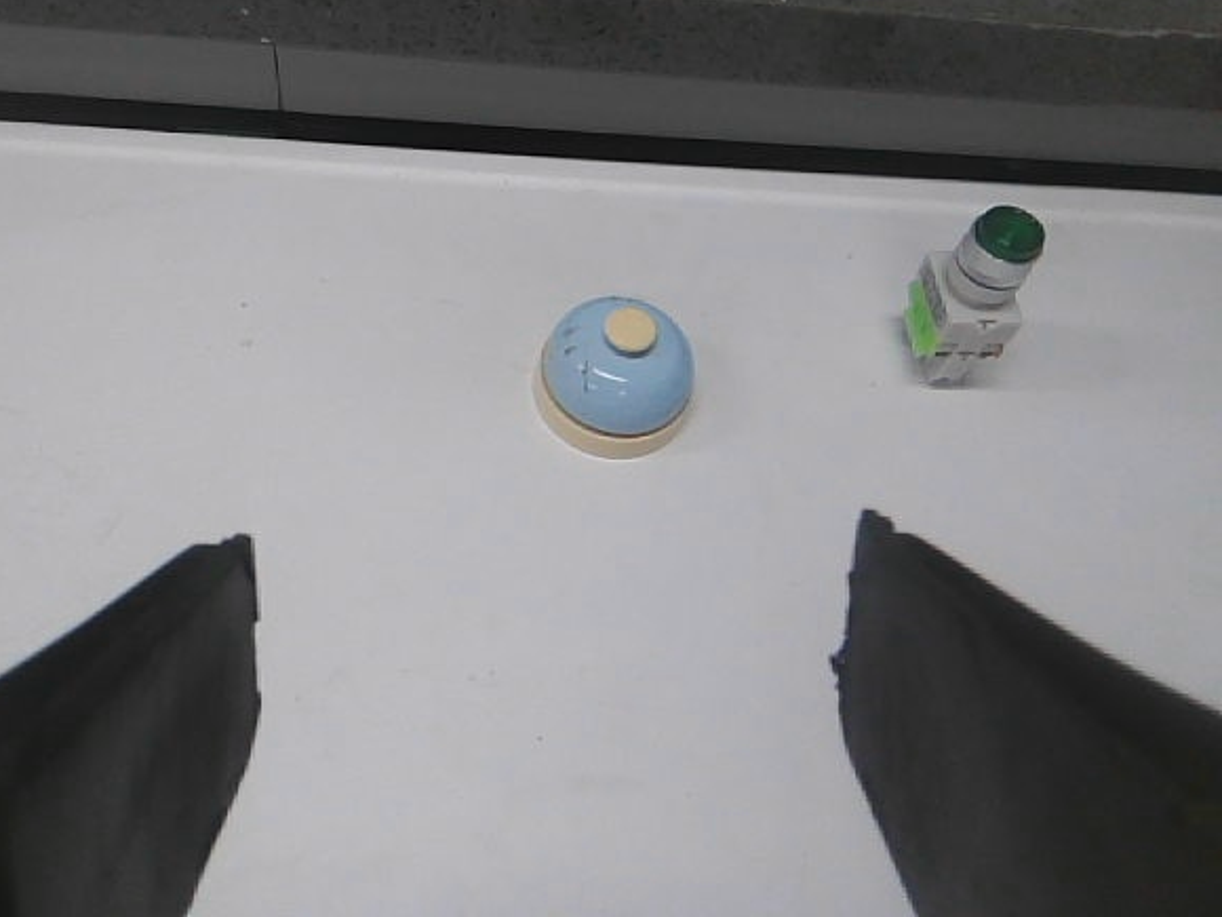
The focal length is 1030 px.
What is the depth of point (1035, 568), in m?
0.393
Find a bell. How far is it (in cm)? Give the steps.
Position in the image: (614, 376)
Endpoints: (589, 453), (640, 301)
Size in the image = sqrt((640 - 589)**2 + (453 - 301)**2) = 160 px
True size ~ 6.1 cm
Depth = focal length * true size / size in the image = 1030 * 6.1 / 160 = 39.3 cm
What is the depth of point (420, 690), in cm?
34.2
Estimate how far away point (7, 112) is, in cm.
47.1
